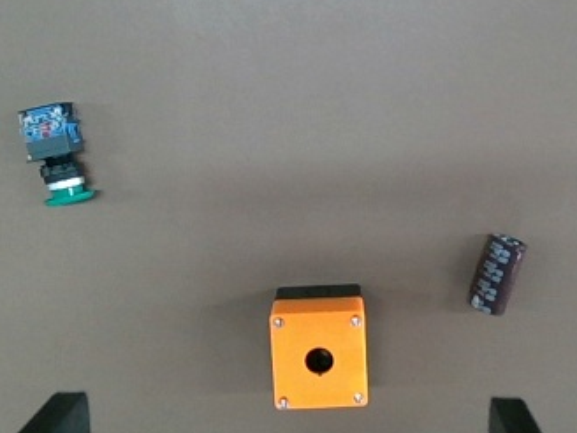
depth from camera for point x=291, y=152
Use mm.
It's about 555 mm away.
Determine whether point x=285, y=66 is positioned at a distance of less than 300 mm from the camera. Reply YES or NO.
NO
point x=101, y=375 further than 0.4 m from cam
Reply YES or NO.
YES
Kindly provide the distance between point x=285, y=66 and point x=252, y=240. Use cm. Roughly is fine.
Somewhere around 15 cm.
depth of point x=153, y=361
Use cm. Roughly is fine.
Estimated at 61 cm.
